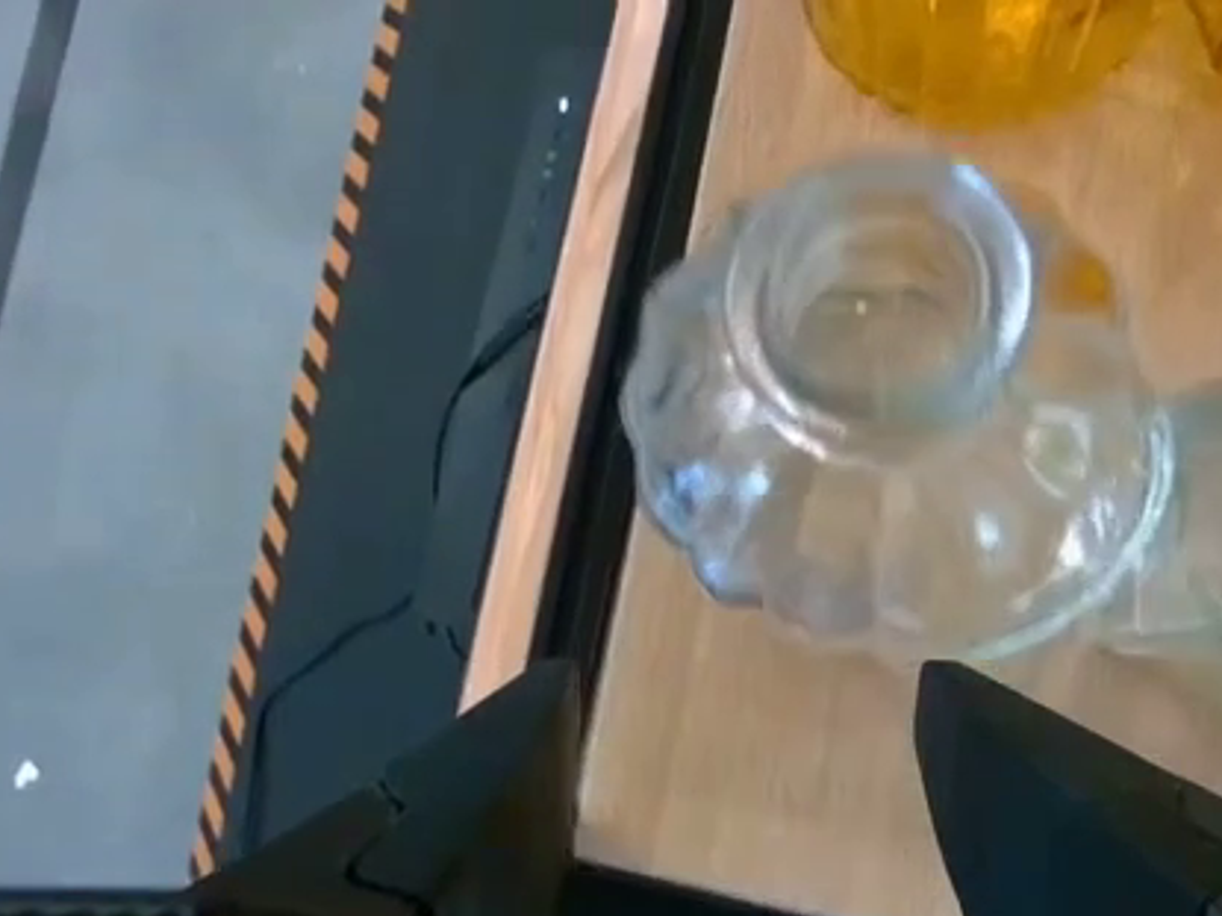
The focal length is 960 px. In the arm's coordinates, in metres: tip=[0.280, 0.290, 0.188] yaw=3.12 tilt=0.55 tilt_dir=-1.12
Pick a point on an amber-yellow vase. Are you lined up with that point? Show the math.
Amber-yellow vase: at (973, 63)
Going straight down, the gripper lands at: (797, 698)
Error right in the picture ≈ 0.029 m
Error up in the picture ≈ 0.097 m
Picture right, in the arm's axes = (cos(yaw), sin(yaw)) = (cos(3.12), sin(3.12)) = (-1.000, 0.022)
Picture up, in the arm's axes = (-sin(yaw), cos(yaw)) = (-0.022, -1.000)
Move = error right · picture right + error up · picture up = 0.029 · (-1.000, 0.022) + 0.097 · (-0.022, -1.000) = (-0.031, -0.096) m
New position = tip + move = (0.280, 0.290) + (-0.031, -0.096) = (0.249, 0.194) m
Distance to move = √((-0.031)² + (-0.096)²) = 0.101 m
Lined up (within 0.02 m)? 0.101 ≥ 0.02, so no
